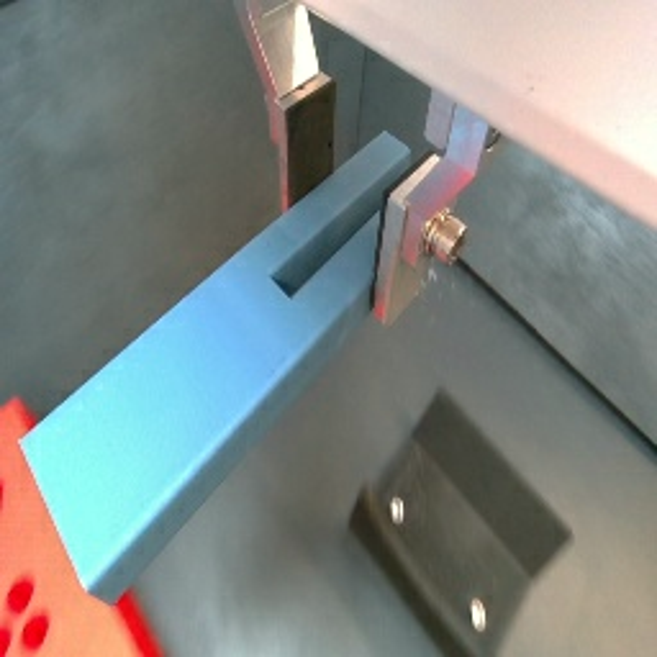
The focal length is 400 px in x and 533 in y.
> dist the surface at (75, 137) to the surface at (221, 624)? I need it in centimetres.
They're about 29.9 cm apart.
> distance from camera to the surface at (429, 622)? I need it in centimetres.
It's roughly 26.7 cm from the lens.
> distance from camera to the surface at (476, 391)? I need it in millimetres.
It's about 364 mm away.
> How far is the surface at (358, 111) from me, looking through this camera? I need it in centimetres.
It's 45.6 cm away.
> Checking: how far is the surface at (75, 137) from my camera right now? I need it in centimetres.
Estimated at 31.4 cm.
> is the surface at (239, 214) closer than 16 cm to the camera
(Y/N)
N.
